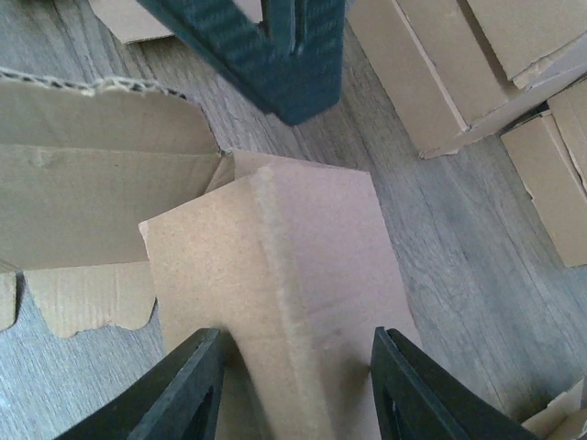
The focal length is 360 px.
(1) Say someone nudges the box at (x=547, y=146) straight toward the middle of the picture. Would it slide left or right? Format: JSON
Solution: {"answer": "left"}
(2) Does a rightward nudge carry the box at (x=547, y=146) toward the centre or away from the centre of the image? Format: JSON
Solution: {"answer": "away from the centre"}
